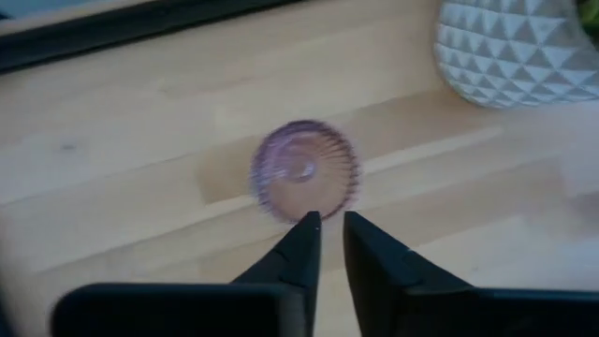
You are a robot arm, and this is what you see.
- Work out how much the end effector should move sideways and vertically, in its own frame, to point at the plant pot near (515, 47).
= Right by 12.6 cm, up by 6.5 cm
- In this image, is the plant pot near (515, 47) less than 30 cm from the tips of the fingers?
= Yes
